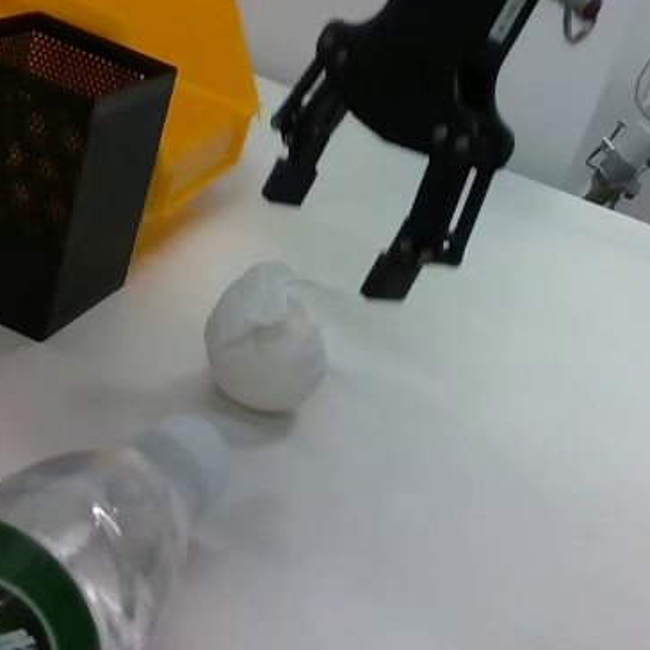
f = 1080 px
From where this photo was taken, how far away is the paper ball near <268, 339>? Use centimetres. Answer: Estimated at 42.3 cm.
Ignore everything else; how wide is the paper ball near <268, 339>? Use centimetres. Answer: Around 4.5 cm, I'd say.
